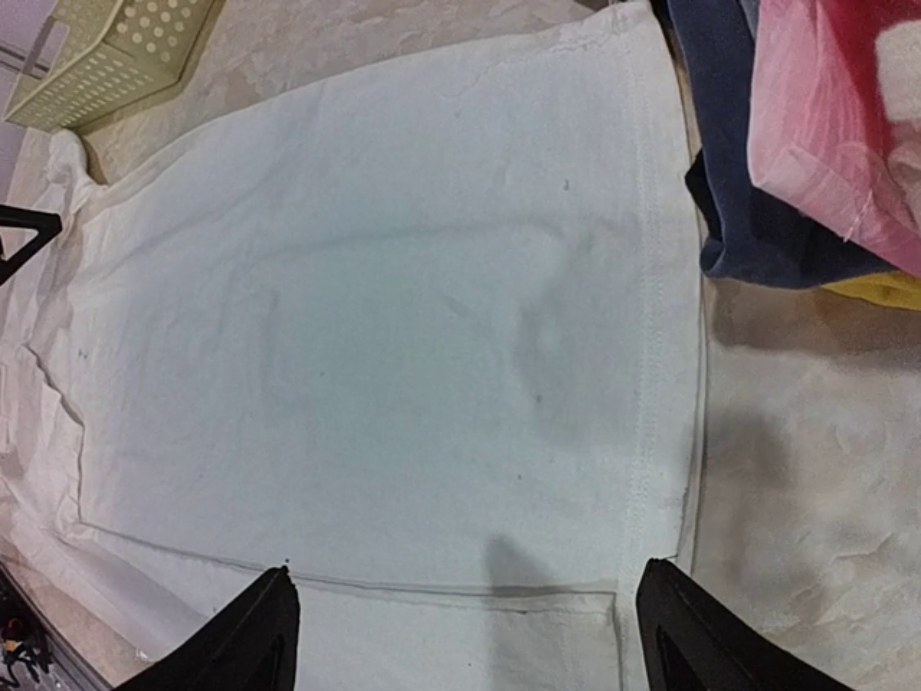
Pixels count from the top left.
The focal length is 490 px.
the white cloth at (369, 341) along-axis offset from the jaw tips (inches) ... 5.2
the white cloth at (369, 341) left/right of gripper ... left
